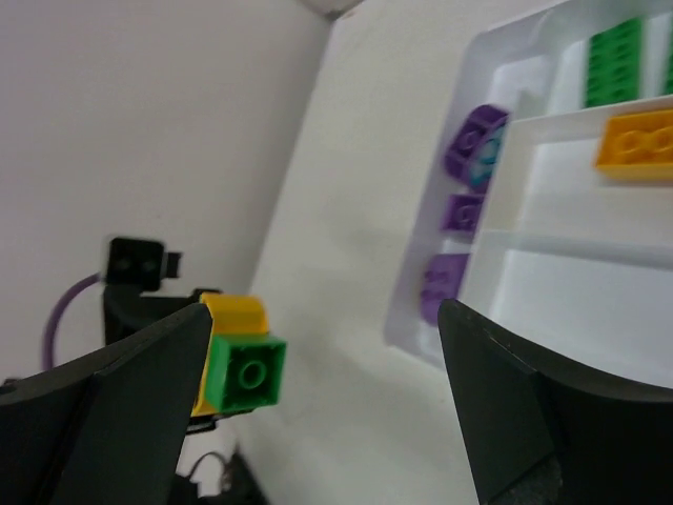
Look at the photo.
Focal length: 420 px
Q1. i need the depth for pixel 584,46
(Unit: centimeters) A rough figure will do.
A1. It's roughly 29 centimeters from the lens.

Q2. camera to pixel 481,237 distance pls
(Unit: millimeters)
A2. I'd say 282 millimeters.

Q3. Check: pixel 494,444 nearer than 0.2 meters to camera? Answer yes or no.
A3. Yes

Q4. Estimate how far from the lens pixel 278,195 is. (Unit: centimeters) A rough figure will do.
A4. Pixel 278,195 sits about 79 centimeters away.

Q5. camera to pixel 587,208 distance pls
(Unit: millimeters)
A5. It's about 261 millimeters away.

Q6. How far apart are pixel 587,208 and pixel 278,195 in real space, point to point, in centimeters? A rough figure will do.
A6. approx 60 centimeters

